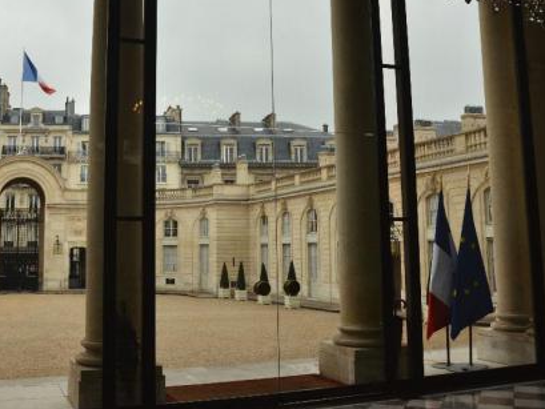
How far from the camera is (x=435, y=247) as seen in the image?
5936 millimetres

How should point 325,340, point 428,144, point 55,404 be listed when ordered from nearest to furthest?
point 55,404 → point 325,340 → point 428,144

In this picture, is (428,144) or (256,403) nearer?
(256,403)

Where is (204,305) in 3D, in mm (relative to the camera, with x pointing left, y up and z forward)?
(608, -904, 5276)

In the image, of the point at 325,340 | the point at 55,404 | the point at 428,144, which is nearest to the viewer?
the point at 55,404

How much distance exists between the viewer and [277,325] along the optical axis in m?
5.19

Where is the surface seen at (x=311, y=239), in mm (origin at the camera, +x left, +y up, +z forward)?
(-416, -375, 6393)

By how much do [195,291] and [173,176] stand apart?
102 cm

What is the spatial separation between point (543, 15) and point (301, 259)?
10.4 feet

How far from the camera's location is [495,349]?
20.4 ft

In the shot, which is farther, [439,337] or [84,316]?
[439,337]

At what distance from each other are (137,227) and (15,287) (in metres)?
1.29

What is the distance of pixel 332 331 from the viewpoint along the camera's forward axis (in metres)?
5.90

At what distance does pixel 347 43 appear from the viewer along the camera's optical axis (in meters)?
5.60

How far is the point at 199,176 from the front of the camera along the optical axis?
17.3ft

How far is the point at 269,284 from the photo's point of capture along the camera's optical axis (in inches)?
222

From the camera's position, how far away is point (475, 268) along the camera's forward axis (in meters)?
6.03

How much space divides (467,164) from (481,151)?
1.76 ft

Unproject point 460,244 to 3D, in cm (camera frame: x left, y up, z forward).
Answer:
(-194, -41, 614)

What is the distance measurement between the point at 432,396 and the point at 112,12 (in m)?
4.15

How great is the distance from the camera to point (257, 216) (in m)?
5.44

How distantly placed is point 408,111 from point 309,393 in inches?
106

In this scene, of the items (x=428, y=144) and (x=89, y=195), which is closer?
(x=89, y=195)
